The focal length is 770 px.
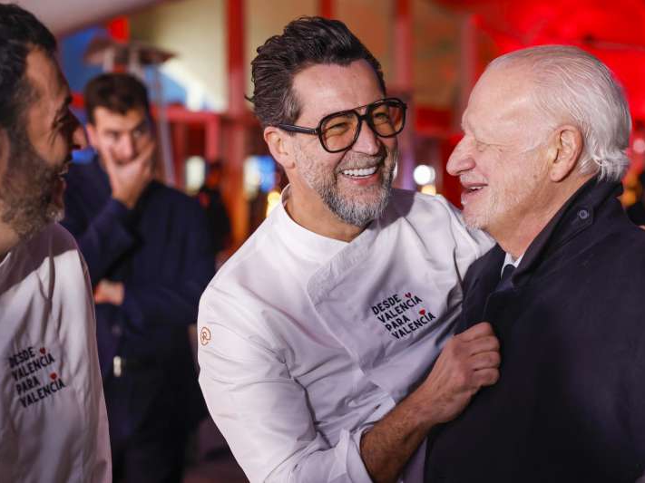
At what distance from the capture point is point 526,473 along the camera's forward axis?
1560 millimetres

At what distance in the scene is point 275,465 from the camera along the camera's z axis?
172 centimetres

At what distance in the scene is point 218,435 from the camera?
4.93 m

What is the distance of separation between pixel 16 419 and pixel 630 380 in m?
1.14

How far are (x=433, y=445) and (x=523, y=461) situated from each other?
10.2 inches

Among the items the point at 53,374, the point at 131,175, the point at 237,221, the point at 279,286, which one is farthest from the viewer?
the point at 237,221

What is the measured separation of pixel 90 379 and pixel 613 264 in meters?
1.10

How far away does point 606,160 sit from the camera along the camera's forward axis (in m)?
1.62

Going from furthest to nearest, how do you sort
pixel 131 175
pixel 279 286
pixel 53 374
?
pixel 131 175 → pixel 279 286 → pixel 53 374

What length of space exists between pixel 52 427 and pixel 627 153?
4.40ft

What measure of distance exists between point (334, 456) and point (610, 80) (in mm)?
1018

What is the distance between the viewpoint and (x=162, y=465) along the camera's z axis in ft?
9.44

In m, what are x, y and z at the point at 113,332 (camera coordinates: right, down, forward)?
(-0.75, 0.32, 2.75)

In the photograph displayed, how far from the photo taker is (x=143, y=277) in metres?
2.84

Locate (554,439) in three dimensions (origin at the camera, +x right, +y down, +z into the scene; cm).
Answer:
(46, 39, 154)

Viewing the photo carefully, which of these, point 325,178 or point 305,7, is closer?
point 325,178

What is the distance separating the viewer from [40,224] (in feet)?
4.82

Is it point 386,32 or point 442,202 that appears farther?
point 386,32

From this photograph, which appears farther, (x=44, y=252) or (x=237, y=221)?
(x=237, y=221)

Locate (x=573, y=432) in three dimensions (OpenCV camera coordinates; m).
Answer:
(0.49, 0.37, 1.51)

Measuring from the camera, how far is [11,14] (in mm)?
1430

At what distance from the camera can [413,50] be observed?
17034mm

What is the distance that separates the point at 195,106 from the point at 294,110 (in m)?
12.4
